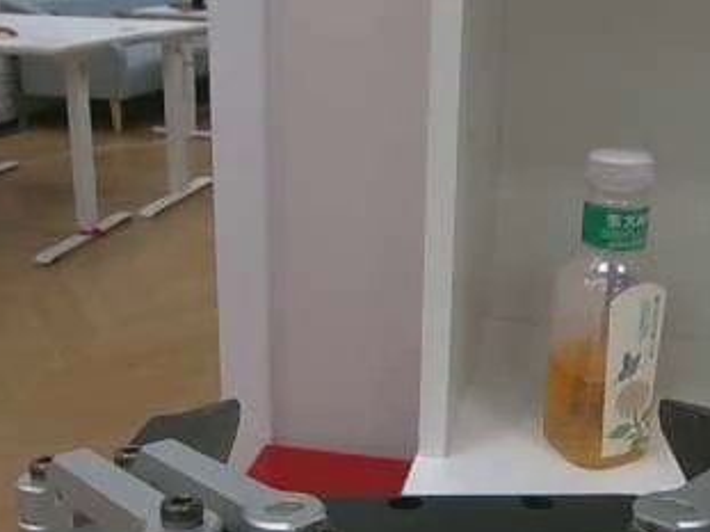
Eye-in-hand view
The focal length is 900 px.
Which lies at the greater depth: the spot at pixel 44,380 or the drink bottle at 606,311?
The spot at pixel 44,380.
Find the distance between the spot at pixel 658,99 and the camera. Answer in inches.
28.0 inches.
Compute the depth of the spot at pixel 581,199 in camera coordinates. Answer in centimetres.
75.6 centimetres.
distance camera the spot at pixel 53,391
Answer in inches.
89.5 inches.
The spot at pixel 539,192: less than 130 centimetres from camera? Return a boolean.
True
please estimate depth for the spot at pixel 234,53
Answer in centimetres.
79.2 centimetres.
